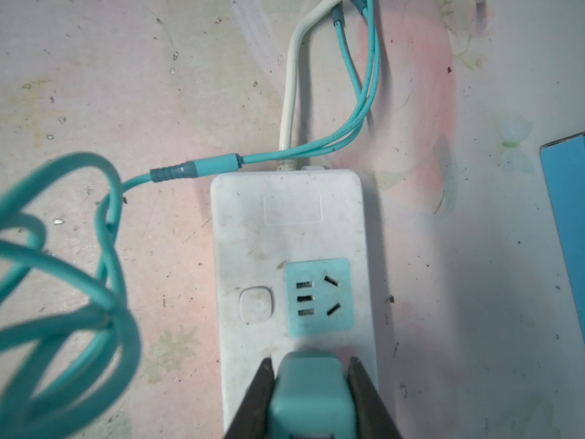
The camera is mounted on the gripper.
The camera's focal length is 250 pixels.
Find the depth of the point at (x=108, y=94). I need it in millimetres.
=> 148 mm
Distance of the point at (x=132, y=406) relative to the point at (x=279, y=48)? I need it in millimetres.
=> 215 mm
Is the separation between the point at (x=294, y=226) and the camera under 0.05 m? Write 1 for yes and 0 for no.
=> 0
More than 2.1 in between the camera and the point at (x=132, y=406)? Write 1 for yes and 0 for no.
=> 1
